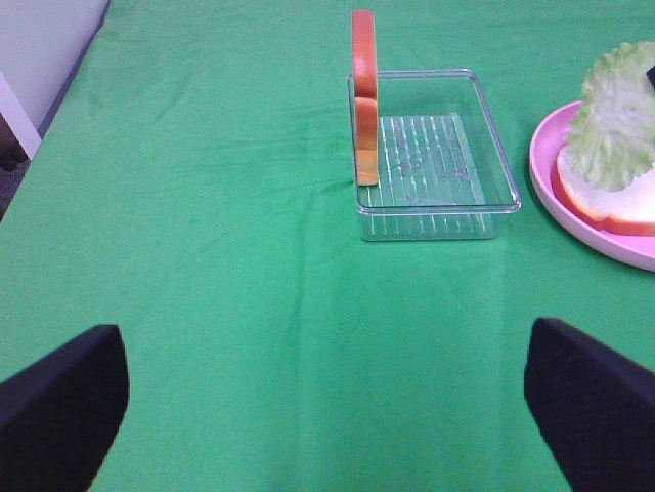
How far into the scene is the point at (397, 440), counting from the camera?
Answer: Estimated at 343 millimetres.
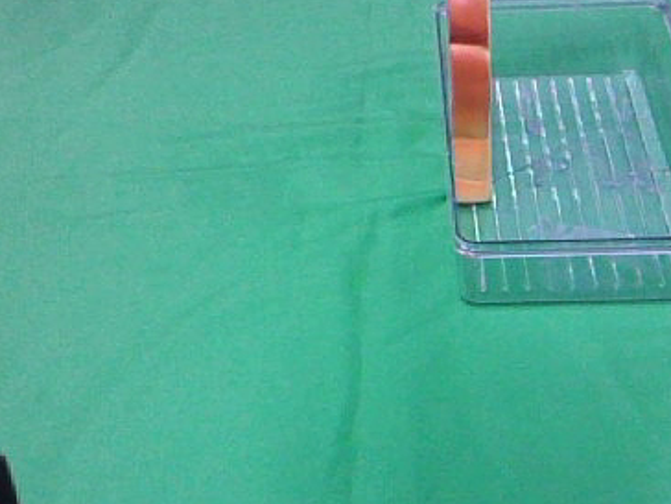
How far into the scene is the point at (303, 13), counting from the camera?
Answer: Estimated at 612 millimetres.
